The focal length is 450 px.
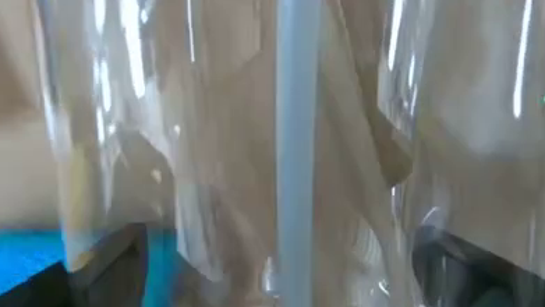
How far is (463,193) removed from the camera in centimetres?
12.5

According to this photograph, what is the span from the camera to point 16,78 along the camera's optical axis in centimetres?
13.2

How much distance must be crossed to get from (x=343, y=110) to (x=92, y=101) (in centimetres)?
7.0

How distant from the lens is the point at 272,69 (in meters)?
0.12

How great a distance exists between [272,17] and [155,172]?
0.05 meters

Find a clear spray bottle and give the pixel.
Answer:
(273, 126)

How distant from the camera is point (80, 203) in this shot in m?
0.13

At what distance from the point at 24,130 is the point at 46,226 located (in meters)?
0.03

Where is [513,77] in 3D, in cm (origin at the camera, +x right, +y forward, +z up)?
(6.3, 12.2, 2.0)

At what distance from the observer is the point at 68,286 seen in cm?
7.0

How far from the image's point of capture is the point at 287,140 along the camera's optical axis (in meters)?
0.12

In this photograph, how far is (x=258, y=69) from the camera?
121 millimetres

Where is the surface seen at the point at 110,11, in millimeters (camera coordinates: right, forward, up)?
(-44, 121, 38)

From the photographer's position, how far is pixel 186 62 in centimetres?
12.1
